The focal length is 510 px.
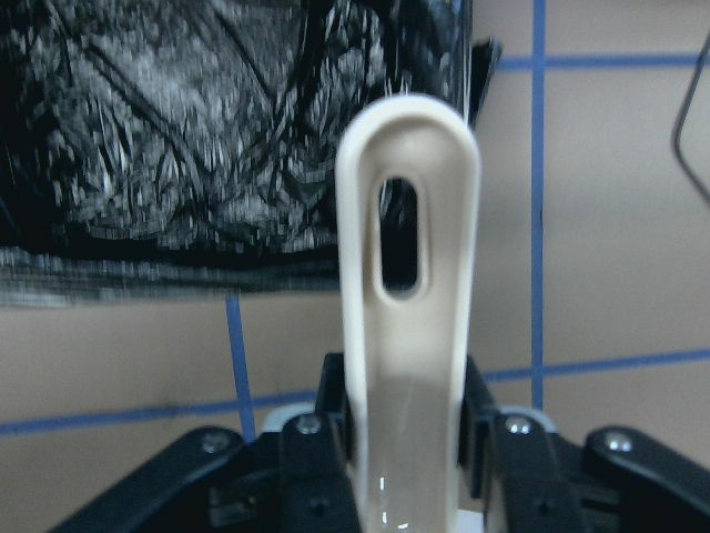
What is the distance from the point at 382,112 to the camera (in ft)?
0.390

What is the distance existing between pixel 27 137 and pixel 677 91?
48.3 centimetres

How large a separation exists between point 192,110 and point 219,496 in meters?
0.311

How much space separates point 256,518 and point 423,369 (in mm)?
64

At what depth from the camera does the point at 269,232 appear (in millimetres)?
372

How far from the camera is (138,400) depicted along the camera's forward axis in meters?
0.374

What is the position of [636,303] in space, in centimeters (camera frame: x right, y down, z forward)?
(22.2, 3.1, 41.2)

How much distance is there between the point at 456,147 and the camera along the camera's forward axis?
125mm

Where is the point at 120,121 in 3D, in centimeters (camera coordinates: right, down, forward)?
(-16.5, -9.9, 35.3)

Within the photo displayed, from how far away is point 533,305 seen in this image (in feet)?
1.321

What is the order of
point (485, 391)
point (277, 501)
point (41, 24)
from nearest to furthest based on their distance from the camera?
point (277, 501), point (485, 391), point (41, 24)

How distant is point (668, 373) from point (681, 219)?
0.127 m

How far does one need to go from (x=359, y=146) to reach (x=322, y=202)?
25.4 centimetres

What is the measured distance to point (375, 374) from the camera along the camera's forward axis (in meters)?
0.154

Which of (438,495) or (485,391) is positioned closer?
(485,391)

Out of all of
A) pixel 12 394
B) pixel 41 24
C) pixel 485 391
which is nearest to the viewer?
pixel 485 391

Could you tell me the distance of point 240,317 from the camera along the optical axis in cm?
37.5

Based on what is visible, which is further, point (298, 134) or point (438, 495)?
point (298, 134)

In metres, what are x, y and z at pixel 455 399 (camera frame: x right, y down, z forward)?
(0.026, 0.037, 0.141)

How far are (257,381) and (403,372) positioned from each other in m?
0.252

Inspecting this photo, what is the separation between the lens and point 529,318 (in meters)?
0.404

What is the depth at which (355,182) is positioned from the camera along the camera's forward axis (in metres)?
0.123

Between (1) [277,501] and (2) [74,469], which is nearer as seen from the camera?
(1) [277,501]
